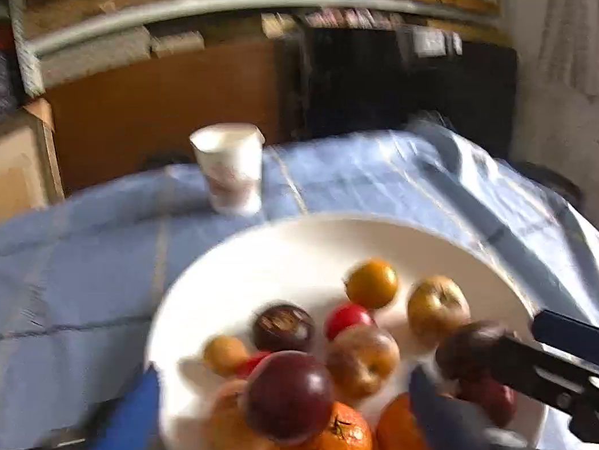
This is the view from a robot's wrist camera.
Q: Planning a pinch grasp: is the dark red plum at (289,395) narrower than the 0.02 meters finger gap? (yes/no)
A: no
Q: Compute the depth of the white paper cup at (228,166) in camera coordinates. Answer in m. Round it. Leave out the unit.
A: 0.34
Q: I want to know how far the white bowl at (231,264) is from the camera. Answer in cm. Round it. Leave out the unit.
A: 27
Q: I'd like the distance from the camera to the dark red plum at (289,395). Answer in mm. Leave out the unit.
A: 136
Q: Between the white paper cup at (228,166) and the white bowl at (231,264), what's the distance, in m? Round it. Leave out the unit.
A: 0.13
